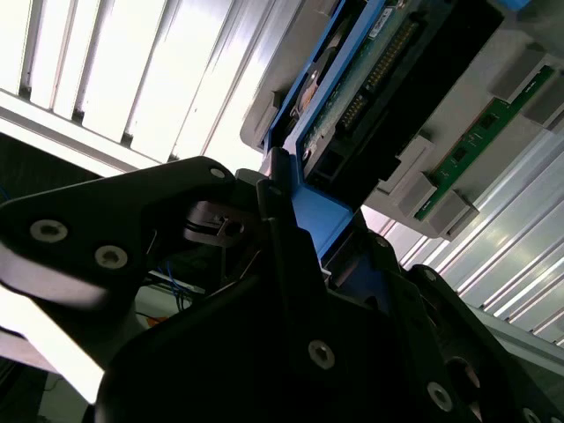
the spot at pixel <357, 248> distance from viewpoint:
12.6cm
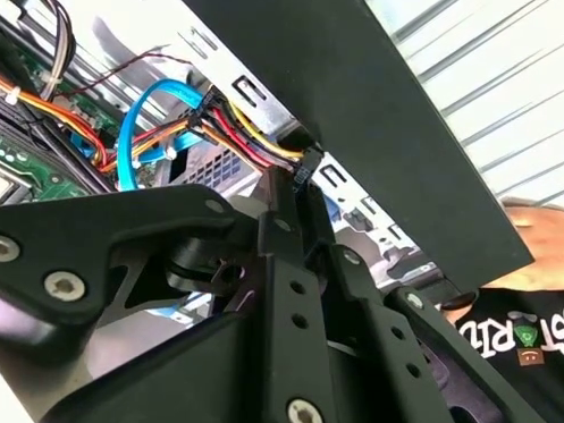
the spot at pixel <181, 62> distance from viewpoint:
29.7cm
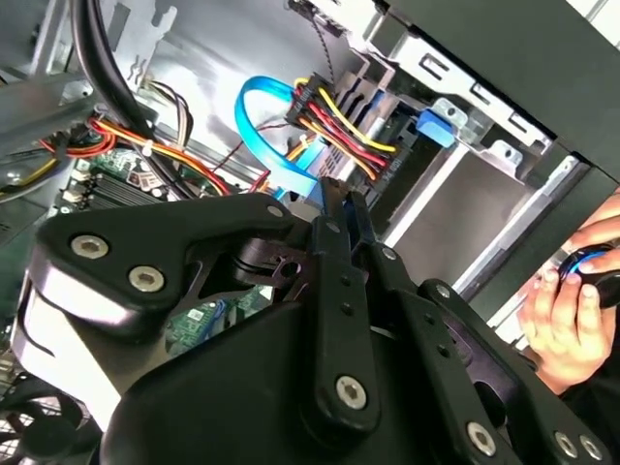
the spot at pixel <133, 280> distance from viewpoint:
6.8cm
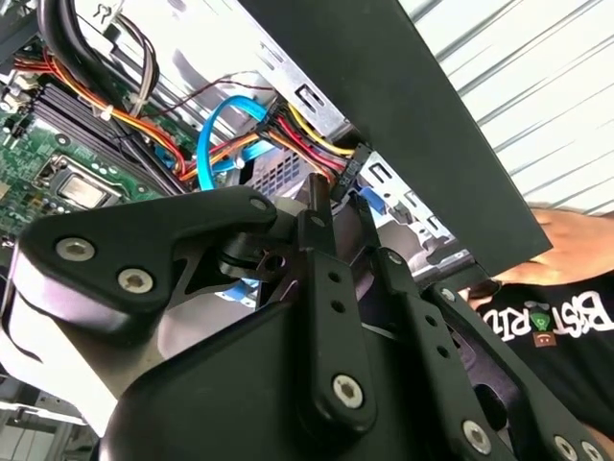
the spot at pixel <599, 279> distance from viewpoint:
55.7cm
